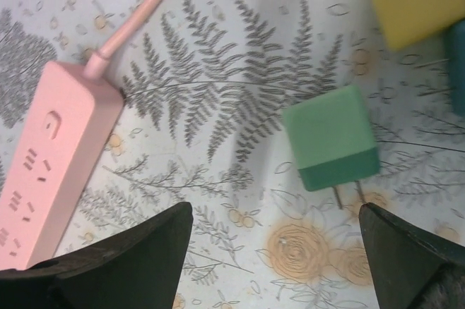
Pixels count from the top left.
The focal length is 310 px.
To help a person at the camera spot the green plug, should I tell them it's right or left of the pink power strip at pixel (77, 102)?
Right.

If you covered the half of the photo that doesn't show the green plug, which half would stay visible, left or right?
Right.

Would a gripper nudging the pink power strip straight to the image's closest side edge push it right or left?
Left.

